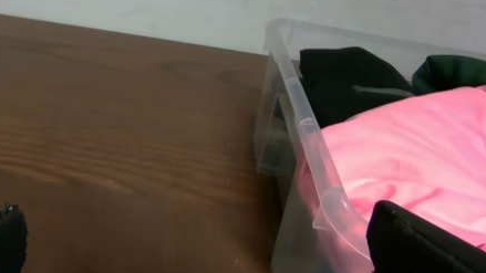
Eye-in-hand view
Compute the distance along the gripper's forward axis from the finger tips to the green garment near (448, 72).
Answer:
24.3 centimetres
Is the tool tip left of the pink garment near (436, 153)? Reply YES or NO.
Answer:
YES
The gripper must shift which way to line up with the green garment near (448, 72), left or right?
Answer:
right
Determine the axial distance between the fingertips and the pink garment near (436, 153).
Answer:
11.2 centimetres
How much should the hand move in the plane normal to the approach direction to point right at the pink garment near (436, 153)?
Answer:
15.3 centimetres to the right and 5.7 centimetres down
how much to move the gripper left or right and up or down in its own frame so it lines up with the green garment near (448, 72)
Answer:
24.6 centimetres to the right and 5.7 centimetres down
